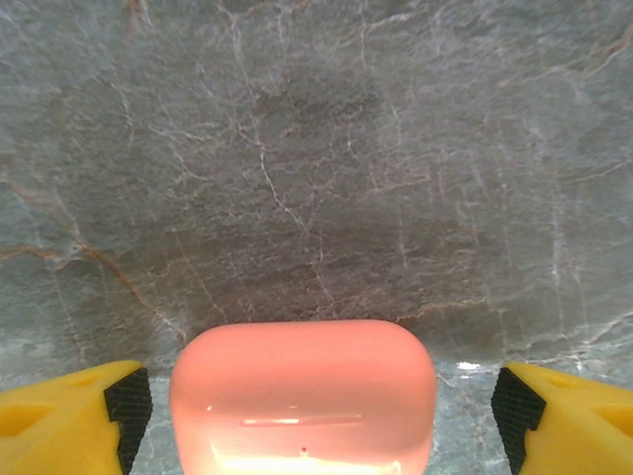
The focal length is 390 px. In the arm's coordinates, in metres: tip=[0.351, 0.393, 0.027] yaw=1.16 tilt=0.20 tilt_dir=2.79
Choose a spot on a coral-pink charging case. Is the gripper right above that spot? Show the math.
Coral-pink charging case: at (298, 398)
Where the gripper would land: (322, 379)
Gap right in the image ≈ -0.006 m
Gap up in the image ≈ 0.005 m, ignoring height (the point only appears below the landing spot because of the viewpoint)
Image right, in the arm's axes = (cos(yaw), sin(yaw)) = (cos(1.16), sin(1.16)) = (0.399, 0.917)
Image up, in the arm's axes = (-sin(yaw), cos(yaw)) = (-0.917, 0.399)
Move = gap right × image right + gap up × image up = -0.006 × (0.399, 0.917) + 0.005 × (-0.917, 0.399) = (-0.007, -0.004) m
New position = tip + move = (0.351, 0.393) + (-0.007, -0.004) = (0.344, 0.389) m
Length of the move = √((-0.007)² + (-0.004)²) = 0.008 m
Lined up (within 0.02 m)? 0.008 < 0.02, so yes
